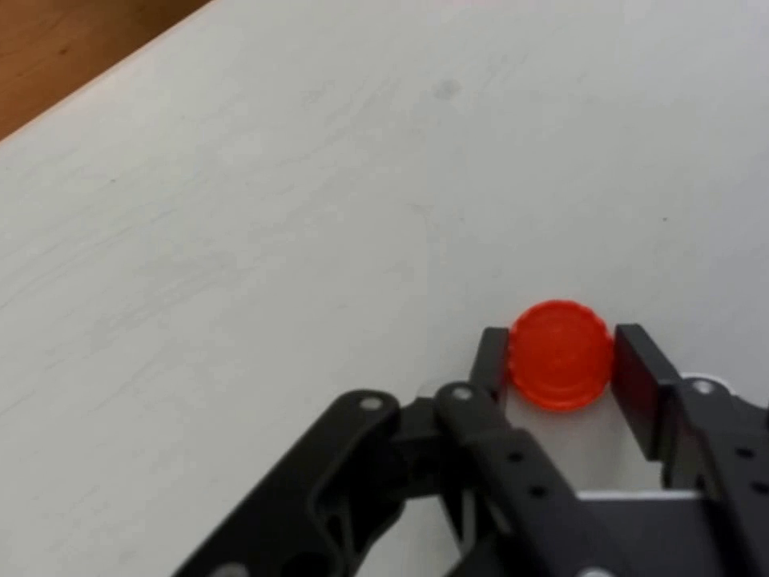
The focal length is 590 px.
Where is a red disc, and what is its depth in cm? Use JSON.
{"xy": [561, 343], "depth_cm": 16.5}
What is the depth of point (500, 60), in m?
0.18
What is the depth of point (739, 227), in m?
0.18
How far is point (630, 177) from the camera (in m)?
0.18
